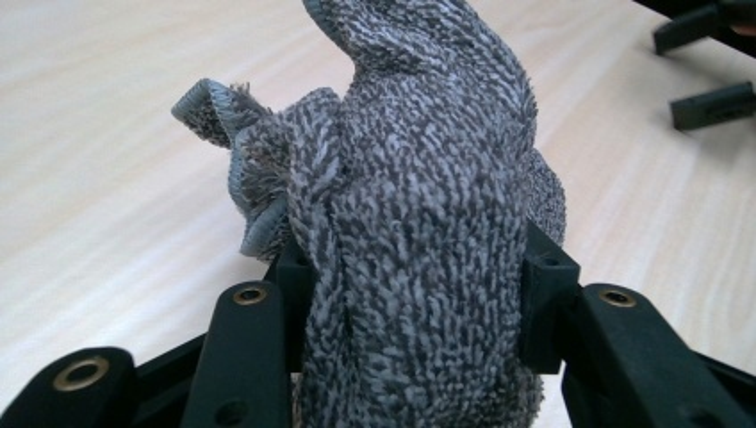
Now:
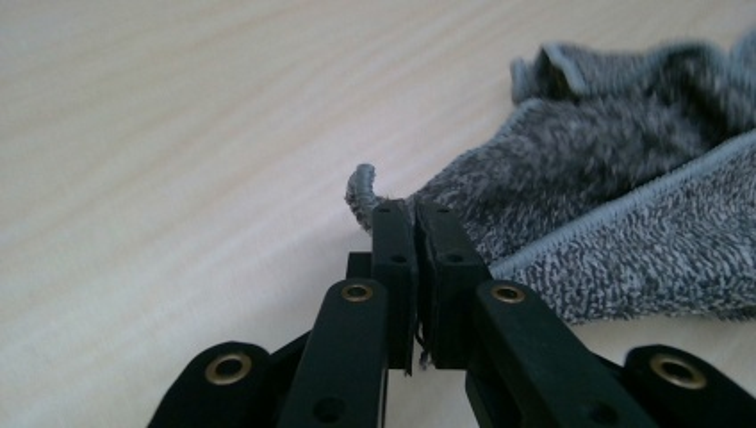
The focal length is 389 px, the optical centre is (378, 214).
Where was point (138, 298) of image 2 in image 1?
out of view
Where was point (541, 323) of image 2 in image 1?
on the gripper
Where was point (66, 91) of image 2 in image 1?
out of view
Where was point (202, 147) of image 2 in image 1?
out of view
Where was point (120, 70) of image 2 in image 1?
out of view
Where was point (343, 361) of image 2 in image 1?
on the gripper
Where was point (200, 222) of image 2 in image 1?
out of view
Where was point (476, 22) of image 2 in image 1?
[280, 56]
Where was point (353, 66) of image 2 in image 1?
[138, 116]
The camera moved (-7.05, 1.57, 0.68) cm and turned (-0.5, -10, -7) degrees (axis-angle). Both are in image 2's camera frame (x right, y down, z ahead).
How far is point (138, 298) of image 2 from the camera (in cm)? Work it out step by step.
Same point in image 1: out of view, so can't triangulate
Depth by eye: about 14.5 cm
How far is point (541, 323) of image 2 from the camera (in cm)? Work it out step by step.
Same point in image 1: it moves with the camera, so can't triangulate
Depth by eye: about 6.5 cm
